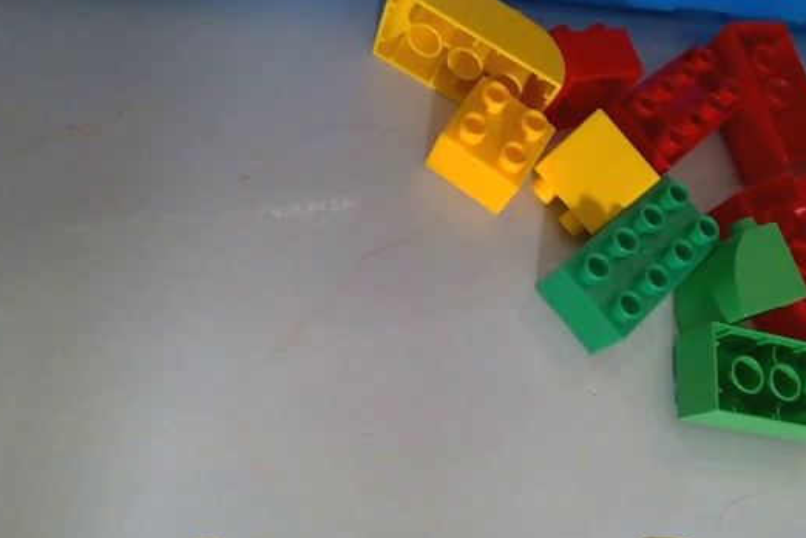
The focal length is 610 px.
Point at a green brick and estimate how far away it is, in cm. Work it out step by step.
Pixel: (751, 381)
Edges: (762, 433), (778, 337)
Apparent span = sqrt((778 - 762)**2 + (433 - 337)**2) = 97 px
True span ~ 3.5 cm
Distance = focal length * true span / apparent span = 610 * 3.5 / 97 = 22.0 cm
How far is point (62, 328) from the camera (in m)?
0.166
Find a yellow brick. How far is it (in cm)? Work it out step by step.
Pixel: (490, 146)
Edges: (460, 188), (520, 103)
Apparent span = sqrt((520 - 460)**2 + (188 - 103)**2) = 104 px
True span ~ 3.4 cm
Distance = focal length * true span / apparent span = 610 * 3.4 / 104 = 19.9 cm
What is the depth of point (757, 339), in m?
0.211
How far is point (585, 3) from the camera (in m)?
0.254
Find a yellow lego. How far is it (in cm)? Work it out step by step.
Pixel: (596, 172)
Edges: (561, 142), (620, 211)
Apparent span = sqrt((620 - 561)**2 + (211 - 142)**2) = 91 px
True span ~ 3.1 cm
Distance = focal length * true span / apparent span = 610 * 3.1 / 91 = 20.8 cm
